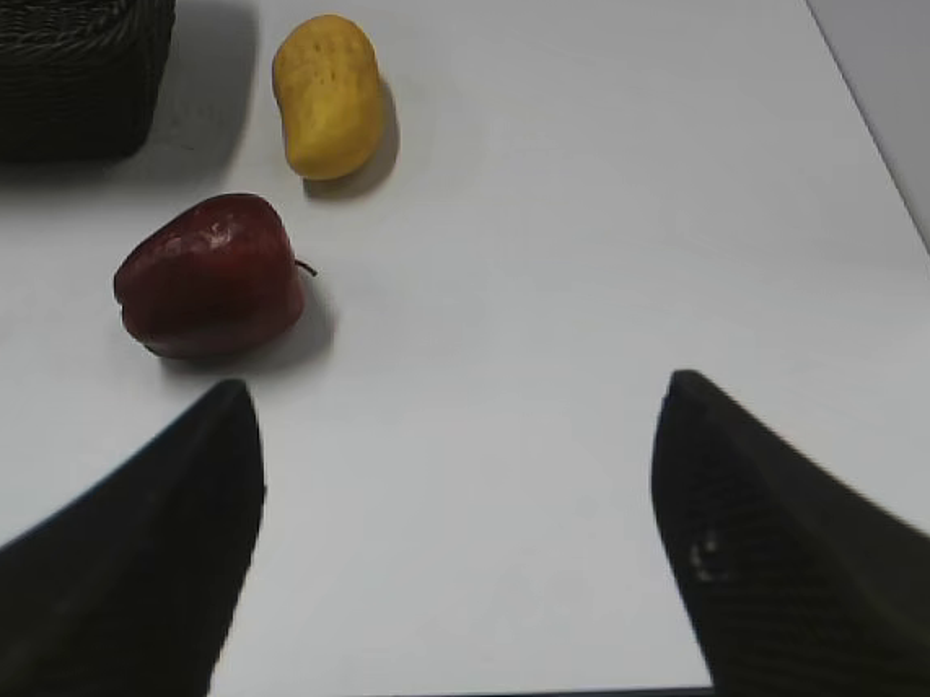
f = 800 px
Q: What's the fingertip-to-target distance if the target is the red apple at pixel [210, 279]? (Unit: mm) No need to be exact. Tell me briefly.
A: Around 239 millimetres to the red apple at pixel [210, 279].
